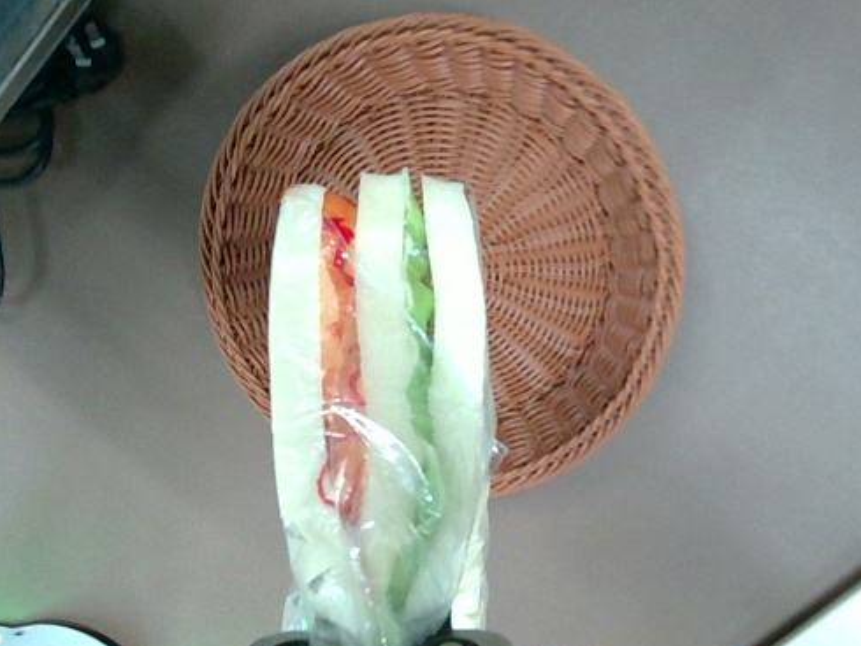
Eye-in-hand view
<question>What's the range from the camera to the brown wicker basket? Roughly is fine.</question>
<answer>431 millimeters</answer>
